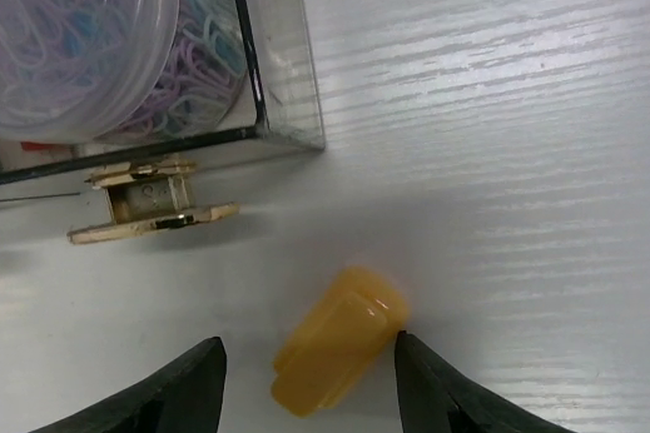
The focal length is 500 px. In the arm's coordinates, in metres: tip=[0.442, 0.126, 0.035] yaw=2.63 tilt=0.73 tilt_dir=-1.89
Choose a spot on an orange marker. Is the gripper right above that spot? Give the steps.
Orange marker: at (362, 313)
Spot straight below the gripper: (309, 346)
Gap right in the picture: about 0.016 m
Gap up in the picture: about 0.012 m
Picture right, in the arm's axes = (cos(yaw), sin(yaw)) = (cos(2.63), sin(2.63)) = (-0.872, 0.490)
Picture up, in the arm's axes = (-sin(yaw), cos(yaw)) = (-0.490, -0.872)
Move = gap right * picture right + gap up * picture up = 0.016 * (-0.872, 0.490) + 0.012 * (-0.490, -0.872) = (-0.020, -0.003) m
New position = tip + move = (0.442, 0.126) + (-0.020, -0.003) = (0.422, 0.123) m
Distance to move = sqrt((-0.020)^2 + (-0.003)^2) = 0.02022 m
Lined up (within 0.02 m)? 0.02022 >= 0.02, so no
